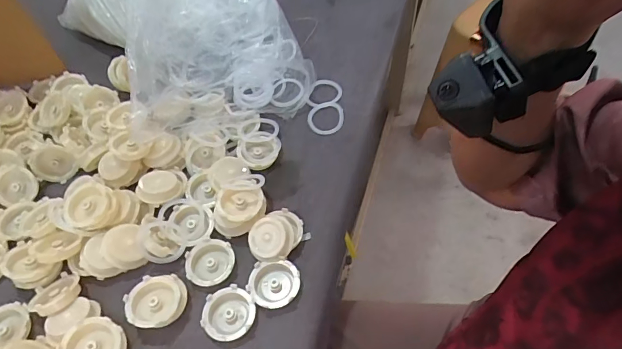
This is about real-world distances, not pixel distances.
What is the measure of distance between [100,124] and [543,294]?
1.981 ft

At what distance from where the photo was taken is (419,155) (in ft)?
4.656

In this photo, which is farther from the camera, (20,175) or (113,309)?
(20,175)

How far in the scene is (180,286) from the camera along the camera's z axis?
475 millimetres

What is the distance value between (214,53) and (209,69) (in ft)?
0.098

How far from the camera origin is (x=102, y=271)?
1.607 ft

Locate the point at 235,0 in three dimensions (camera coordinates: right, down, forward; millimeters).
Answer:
(-134, -311, 733)

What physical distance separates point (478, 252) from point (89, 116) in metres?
1.076

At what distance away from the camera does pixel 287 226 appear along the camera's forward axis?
19.86 inches

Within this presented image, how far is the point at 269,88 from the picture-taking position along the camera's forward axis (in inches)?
26.37

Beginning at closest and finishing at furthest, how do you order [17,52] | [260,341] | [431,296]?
[260,341] → [17,52] → [431,296]

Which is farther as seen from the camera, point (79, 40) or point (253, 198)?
point (79, 40)

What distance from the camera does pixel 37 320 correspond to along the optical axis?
471 millimetres

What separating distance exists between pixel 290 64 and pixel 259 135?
147mm

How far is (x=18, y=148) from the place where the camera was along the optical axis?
2.065 ft

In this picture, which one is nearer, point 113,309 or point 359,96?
point 113,309

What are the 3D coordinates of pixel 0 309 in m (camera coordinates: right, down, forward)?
(-0.361, 0.157, 0.476)

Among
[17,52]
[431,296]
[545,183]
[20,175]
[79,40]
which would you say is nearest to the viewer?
[545,183]

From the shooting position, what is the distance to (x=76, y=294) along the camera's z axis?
1.579 ft

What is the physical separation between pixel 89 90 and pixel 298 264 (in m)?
0.445

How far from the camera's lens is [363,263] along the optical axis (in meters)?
1.283

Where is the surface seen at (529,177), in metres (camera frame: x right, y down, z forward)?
(0.186, 0.003, 0.348)

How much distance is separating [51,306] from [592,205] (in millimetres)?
531
